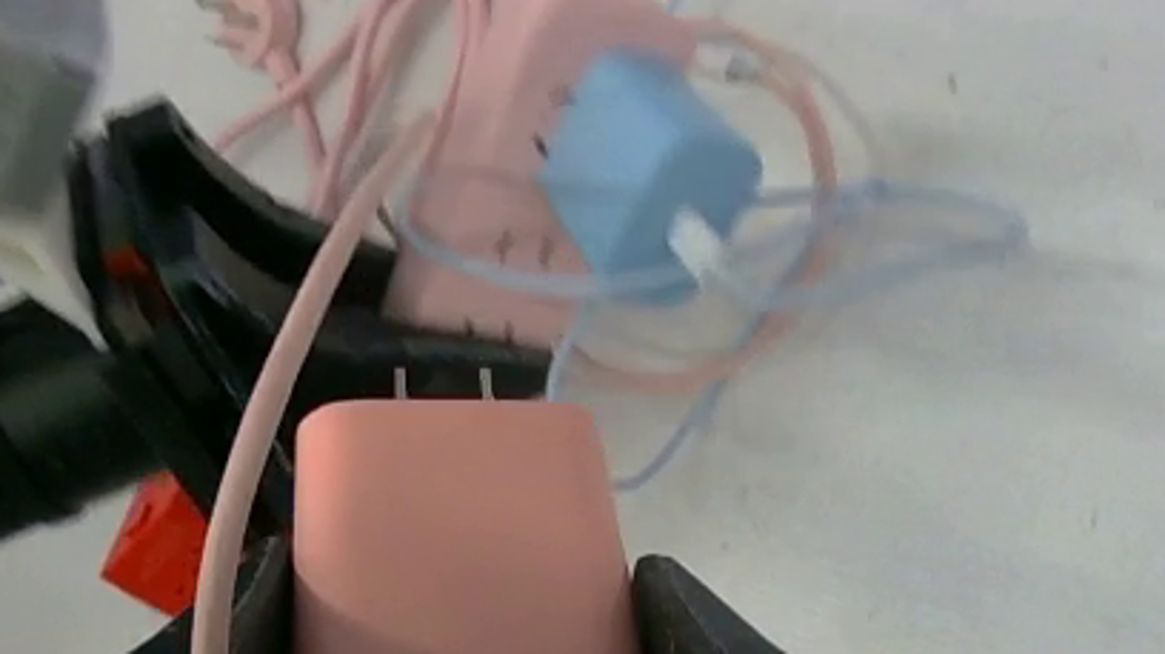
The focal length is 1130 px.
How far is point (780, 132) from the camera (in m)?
0.352
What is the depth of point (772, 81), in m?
0.354
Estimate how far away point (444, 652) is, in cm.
12.3
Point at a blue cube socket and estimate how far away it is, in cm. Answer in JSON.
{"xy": [638, 152], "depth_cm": 23.4}
